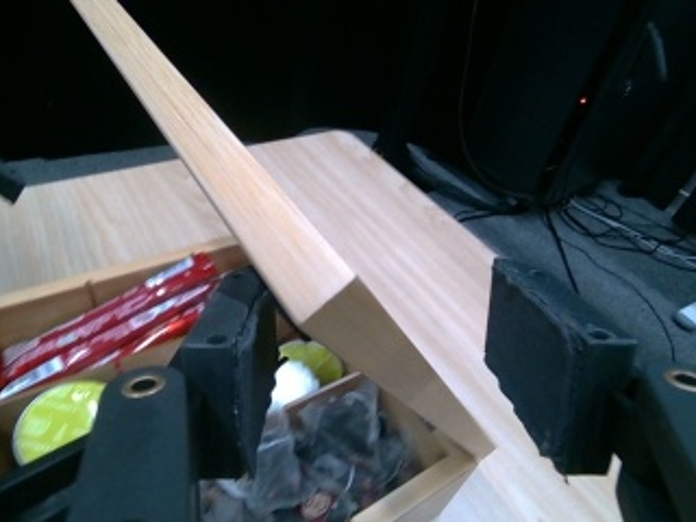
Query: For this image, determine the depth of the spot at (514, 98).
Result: Roughly 1522 mm.
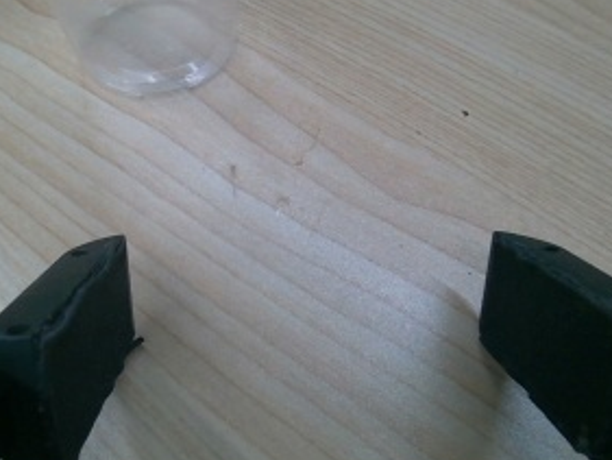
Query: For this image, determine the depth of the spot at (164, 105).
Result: Roughly 133 mm.
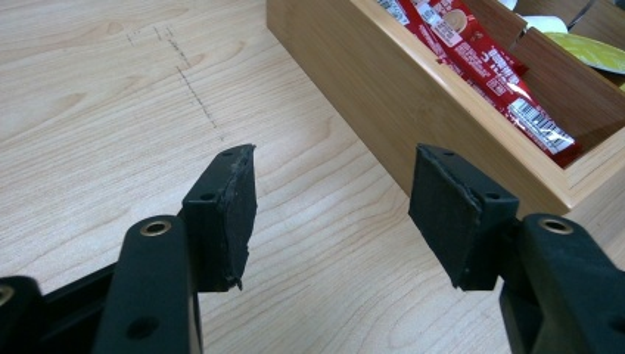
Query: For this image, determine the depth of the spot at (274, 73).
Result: Roughly 235 mm.
